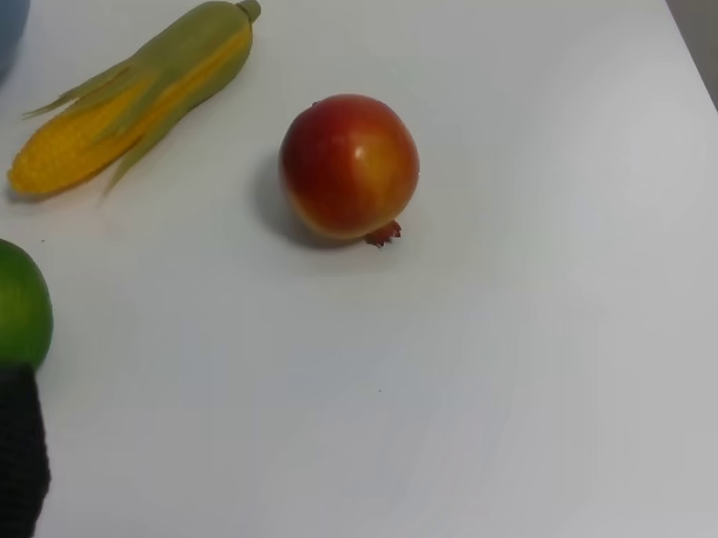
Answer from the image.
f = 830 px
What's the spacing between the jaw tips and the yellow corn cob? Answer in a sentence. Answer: That's about 40.3 cm.
